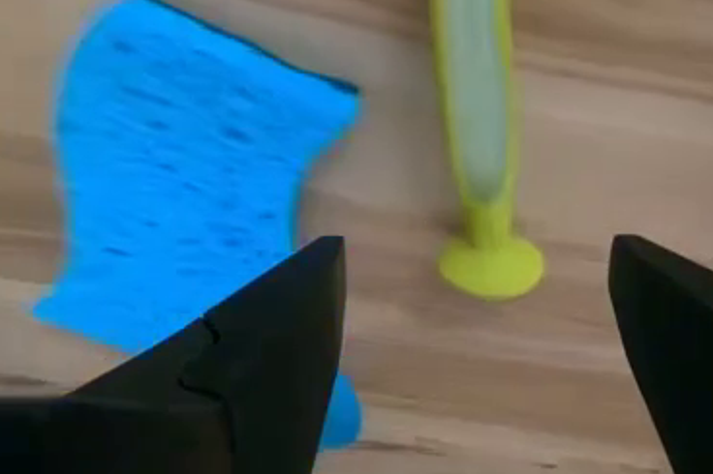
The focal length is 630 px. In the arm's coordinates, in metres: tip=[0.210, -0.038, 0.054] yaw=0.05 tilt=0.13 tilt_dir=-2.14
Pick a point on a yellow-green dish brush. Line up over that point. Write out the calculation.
Yellow-green dish brush: at (475, 93)
Spot straight below the gripper: (487, 117)
Error right in the picture ≈ -0.004 m
Error up in the picture ≈ 0.006 m
Picture right, in the arm's axes = (cos(yaw), sin(yaw)) = (cos(0.05), sin(0.05)) = (0.999, 0.050)
Picture up, in the arm's axes = (-sin(yaw), cos(yaw)) = (-0.050, 0.999)
Move = error right · picture right + error up · picture up = -0.004 · (0.999, 0.050) + 0.006 · (-0.050, 0.999) = (-0.004, 0.006) m
Goal = tip + move = (0.210, -0.038) + (-0.004, 0.006) = (0.206, -0.032) m
Length of the move = √((-0.004)² + 0.006²) = 0.007 m
Already lined up (within 0.02 m)? 0.007 < 0.02, so yes
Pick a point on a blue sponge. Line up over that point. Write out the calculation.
Blue sponge: at (194, 219)
Spot straight below the gripper: (487, 117)
Error right in the picture ≈ -0.079 m
Error up in the picture ≈ -0.028 m
Picture right, in the arm's axes = (cos(yaw), sin(yaw)) = (cos(0.05), sin(0.05)) = (0.999, 0.050)
Picture up, in the arm's axes = (-sin(yaw), cos(yaw)) = (-0.050, 0.999)
Move = error right · picture right + error up · picture up = -0.079 · (0.999, 0.050) + (-0.028) · (-0.050, 0.999) = (-0.078, -0.032) m
Goal = tip + move = (0.210, -0.038) + (-0.078, -0.032) = (0.132, -0.070) m
Length of the move = √((-0.078)² + (-0.032)²) = 0.084 m
Already lined up (within 0.02 m)? 0.084 ≥ 0.02, so no
